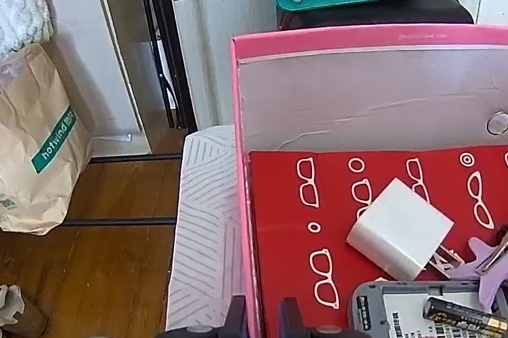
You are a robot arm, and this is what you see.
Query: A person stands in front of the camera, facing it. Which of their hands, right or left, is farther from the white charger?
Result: right
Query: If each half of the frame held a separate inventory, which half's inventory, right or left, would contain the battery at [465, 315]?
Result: right
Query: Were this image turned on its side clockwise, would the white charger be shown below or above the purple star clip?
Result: above
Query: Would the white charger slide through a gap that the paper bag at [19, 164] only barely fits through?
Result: yes
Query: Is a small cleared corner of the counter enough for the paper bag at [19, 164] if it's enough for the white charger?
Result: no
